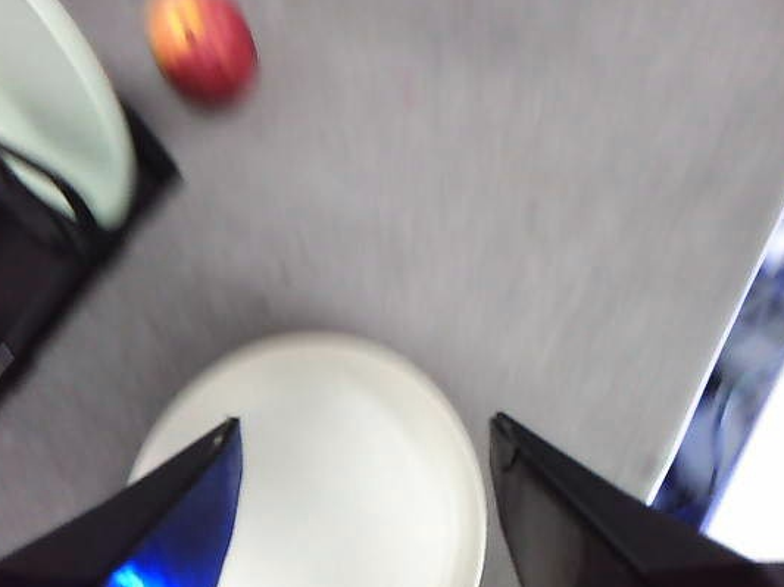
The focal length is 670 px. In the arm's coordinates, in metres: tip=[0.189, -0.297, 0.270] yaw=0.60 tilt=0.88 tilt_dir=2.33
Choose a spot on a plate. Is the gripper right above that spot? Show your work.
Plate: at (353, 558)
Going straight down, the gripper lands at: (460, 584)
Gap right in the picture: about -0.057 m
Gap up in the picture: about 0.016 m
Picture right, in the arm's axes = (cos(yaw), sin(yaw)) = (cos(0.60), sin(0.60)) = (0.825, 0.565)
Picture up, in the arm's axes = (-sin(yaw), cos(yaw)) = (-0.565, 0.825)
Move = gap right * picture right + gap up * picture up = -0.057 * (0.825, 0.565) + 0.016 * (-0.565, 0.825) = (-0.056, -0.019) m
Goal = tip + move = (0.189, -0.297) + (-0.056, -0.019) = (0.133, -0.316) m
Length of the move = sqrt((-0.056)^2 + (-0.019)^2) = 0.059 m
Lined up (within 0.02 m)? 0.059 >= 0.02, so no
